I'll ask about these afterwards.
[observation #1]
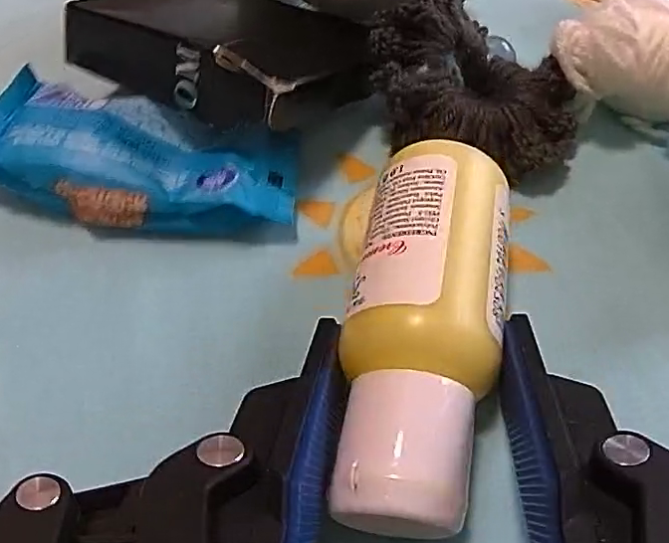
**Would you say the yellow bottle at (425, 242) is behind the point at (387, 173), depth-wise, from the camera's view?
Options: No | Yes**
No

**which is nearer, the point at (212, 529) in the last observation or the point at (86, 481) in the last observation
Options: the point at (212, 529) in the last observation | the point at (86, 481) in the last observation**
the point at (212, 529) in the last observation

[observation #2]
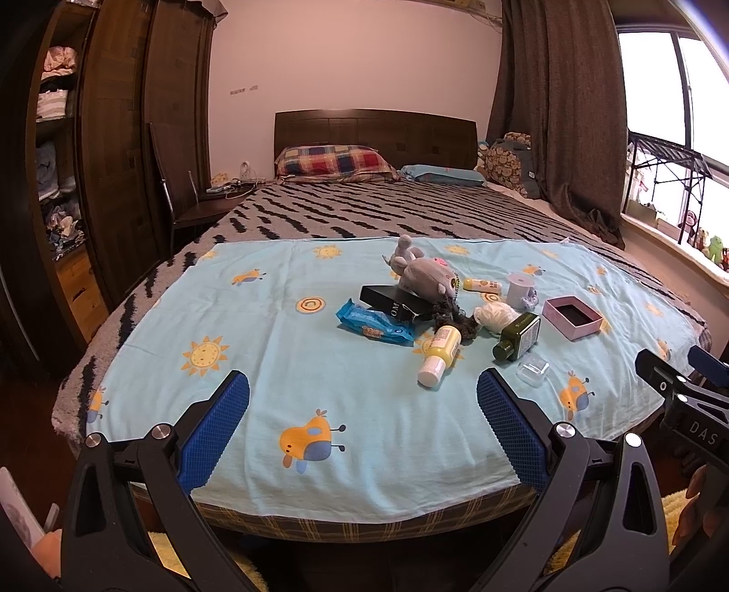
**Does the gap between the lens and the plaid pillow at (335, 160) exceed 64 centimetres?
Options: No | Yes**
Yes

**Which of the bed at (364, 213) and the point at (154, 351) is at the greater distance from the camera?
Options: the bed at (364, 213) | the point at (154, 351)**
the bed at (364, 213)

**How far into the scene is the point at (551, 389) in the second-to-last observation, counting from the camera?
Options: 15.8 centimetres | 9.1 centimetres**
9.1 centimetres

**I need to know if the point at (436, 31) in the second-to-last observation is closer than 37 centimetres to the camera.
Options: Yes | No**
Yes

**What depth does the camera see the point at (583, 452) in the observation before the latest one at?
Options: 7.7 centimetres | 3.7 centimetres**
7.7 centimetres

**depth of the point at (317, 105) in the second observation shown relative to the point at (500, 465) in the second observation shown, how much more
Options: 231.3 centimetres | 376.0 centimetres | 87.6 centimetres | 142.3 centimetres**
142.3 centimetres

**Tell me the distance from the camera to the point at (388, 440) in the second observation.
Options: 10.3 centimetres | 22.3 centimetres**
22.3 centimetres

